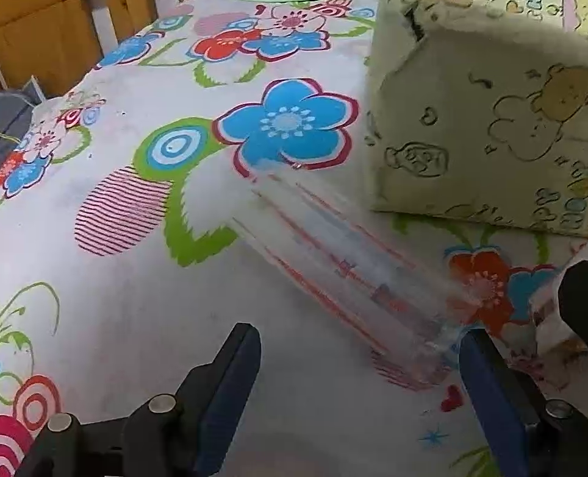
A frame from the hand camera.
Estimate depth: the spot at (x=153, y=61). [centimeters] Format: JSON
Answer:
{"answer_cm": 29.2}
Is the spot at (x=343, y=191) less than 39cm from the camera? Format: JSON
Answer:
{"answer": true}
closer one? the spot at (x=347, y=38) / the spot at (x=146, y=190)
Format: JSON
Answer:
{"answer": "spot at (x=146, y=190)"}
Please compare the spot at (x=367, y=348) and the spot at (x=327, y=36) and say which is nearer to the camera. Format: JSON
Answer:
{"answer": "spot at (x=367, y=348)"}
